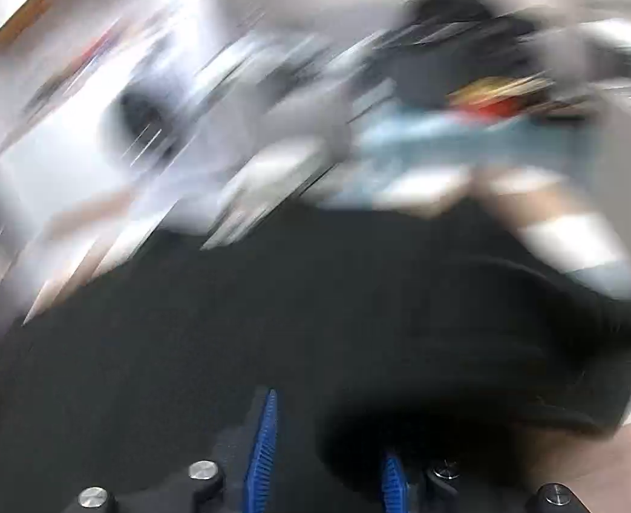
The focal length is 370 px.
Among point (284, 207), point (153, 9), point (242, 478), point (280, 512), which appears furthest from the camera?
point (153, 9)

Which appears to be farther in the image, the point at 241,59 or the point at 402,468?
the point at 241,59

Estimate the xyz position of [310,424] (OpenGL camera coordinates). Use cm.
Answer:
(-0.3, -8.7, -18.1)

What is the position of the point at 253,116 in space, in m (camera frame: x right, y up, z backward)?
(-0.254, 0.589, -1.473)

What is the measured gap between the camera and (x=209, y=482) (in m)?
0.063

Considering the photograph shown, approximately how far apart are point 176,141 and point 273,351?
177.1 cm

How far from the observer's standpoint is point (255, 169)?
1409 millimetres

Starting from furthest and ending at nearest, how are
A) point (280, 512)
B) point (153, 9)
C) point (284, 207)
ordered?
point (153, 9) → point (284, 207) → point (280, 512)

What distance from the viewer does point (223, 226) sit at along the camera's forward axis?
413mm

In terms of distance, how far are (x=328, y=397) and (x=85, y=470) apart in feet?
0.593

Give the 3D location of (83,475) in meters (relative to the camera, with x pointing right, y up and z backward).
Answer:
(-0.162, -0.143, -0.187)

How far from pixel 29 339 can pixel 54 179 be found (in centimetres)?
226.1

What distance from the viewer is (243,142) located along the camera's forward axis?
1531mm

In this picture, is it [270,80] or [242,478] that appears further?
[270,80]

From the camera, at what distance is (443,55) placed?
96.1cm

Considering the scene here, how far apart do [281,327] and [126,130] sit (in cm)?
192.6

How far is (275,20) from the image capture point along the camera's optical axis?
1.911 m

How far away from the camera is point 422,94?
100.4 cm

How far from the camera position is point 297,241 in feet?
1.115

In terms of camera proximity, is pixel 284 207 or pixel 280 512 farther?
pixel 284 207

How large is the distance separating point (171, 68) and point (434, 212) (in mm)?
1681

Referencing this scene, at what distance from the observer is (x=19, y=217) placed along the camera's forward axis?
7.405 ft

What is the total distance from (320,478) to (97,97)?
2.159m
